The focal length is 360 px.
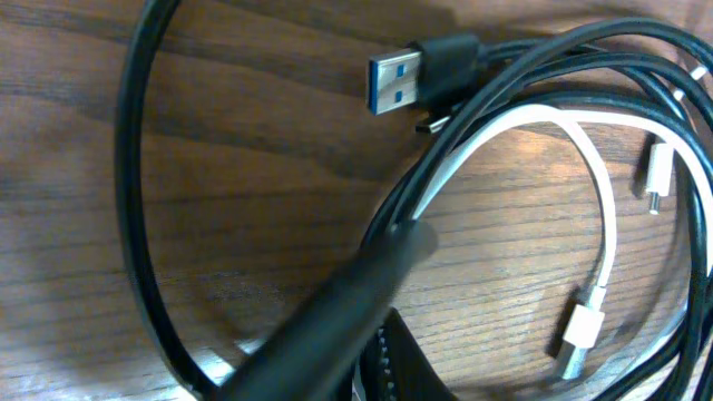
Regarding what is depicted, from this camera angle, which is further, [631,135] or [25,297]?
[631,135]

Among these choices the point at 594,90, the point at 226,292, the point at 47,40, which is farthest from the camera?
the point at 594,90

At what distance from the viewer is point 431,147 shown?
89mm

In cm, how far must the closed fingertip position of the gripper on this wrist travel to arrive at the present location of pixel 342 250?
2.1

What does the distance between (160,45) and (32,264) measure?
0.05 meters

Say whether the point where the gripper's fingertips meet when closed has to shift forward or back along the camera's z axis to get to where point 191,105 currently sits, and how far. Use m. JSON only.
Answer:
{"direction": "back", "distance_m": 0.017}

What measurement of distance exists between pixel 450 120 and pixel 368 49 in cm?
2.7

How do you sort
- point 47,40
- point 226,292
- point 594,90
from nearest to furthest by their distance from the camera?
point 47,40 < point 226,292 < point 594,90

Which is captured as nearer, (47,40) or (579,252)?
(47,40)

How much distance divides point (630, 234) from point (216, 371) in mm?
146

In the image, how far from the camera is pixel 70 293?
0.253 ft

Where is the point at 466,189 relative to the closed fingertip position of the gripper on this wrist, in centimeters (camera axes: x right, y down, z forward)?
(3.2, -3.7, 1.0)

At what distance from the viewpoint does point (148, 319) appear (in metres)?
0.08

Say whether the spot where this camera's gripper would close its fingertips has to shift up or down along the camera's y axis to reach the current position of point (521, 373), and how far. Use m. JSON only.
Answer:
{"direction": "down", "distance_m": 0.028}

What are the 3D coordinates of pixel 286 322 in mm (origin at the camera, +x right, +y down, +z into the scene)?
(-17, 29, 87)

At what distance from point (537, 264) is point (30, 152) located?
13.7 cm

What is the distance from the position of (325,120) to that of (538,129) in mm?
66

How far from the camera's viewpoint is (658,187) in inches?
4.88

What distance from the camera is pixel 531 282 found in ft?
0.40

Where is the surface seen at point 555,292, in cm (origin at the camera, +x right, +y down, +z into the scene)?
(6.9, 3.2, 12.6)

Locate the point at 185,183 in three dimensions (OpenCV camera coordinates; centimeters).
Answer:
(-3.9, -0.4, 8.0)

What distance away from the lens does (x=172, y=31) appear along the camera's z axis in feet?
0.24

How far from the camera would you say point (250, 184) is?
85 millimetres

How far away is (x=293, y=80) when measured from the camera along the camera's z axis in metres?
0.08

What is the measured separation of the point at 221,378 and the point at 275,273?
0.101 ft

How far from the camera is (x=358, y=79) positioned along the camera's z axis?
89 mm

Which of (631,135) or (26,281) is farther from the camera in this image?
(631,135)
